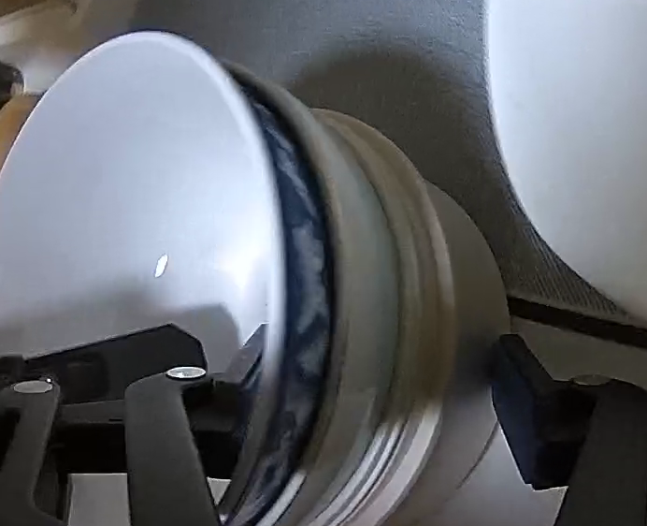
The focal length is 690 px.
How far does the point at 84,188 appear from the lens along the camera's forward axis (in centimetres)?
17.4

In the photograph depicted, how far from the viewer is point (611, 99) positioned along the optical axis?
0.137 metres

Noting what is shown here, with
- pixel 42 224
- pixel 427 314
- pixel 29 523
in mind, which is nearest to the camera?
pixel 29 523

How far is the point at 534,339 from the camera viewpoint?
16.9 centimetres

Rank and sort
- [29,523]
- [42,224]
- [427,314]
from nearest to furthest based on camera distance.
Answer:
[29,523] < [427,314] < [42,224]

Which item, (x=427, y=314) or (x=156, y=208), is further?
(x=156, y=208)

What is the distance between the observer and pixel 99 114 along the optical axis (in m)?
0.163

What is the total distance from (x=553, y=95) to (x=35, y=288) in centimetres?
13.6

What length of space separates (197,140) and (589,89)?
9.1cm

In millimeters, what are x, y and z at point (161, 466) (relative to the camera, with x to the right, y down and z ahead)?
(-19, 23, 77)

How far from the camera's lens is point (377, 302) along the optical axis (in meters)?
0.121

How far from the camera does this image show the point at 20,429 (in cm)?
8.1

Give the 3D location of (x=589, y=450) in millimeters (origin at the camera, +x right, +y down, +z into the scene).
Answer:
(31, 23, 78)

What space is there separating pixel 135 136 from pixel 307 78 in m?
0.112

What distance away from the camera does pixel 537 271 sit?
0.570 feet

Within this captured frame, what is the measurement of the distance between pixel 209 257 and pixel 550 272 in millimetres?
87

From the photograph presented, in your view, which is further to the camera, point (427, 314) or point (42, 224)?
point (42, 224)

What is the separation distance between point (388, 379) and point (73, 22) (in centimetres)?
32.0

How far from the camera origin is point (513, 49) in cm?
14.5

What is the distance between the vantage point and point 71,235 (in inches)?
6.99

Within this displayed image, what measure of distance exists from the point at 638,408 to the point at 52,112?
0.469ft

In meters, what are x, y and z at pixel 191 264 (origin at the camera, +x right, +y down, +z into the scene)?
(-0.035, 0.001, 0.184)
